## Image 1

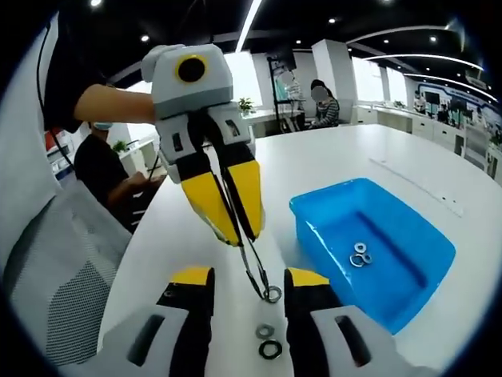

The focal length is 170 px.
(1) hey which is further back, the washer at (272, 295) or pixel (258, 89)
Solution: Pixel (258, 89).
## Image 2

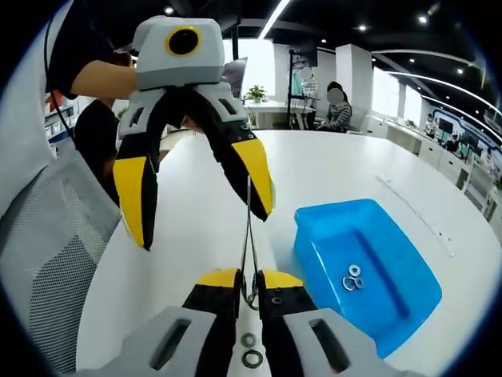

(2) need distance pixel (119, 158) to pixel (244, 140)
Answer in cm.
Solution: 8.1 cm.
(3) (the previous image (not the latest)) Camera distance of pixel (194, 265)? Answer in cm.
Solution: 18.6 cm.
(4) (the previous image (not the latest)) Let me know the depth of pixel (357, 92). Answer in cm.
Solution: 356.8 cm.
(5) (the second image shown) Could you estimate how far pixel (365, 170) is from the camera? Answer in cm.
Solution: 38.1 cm.
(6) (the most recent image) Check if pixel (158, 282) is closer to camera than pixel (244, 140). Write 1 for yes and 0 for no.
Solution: 0
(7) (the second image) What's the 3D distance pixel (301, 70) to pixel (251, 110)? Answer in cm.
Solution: 83.4 cm.
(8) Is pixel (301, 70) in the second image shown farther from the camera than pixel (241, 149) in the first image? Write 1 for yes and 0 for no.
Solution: 1
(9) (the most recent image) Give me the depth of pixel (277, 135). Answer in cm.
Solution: 65.0 cm.
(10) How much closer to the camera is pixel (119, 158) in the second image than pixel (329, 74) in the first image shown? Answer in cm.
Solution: 299.7 cm.
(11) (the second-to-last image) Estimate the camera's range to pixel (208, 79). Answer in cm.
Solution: 12.2 cm.
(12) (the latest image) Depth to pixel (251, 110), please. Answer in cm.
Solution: 205.0 cm.
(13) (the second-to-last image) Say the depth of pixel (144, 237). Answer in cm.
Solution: 24.9 cm.
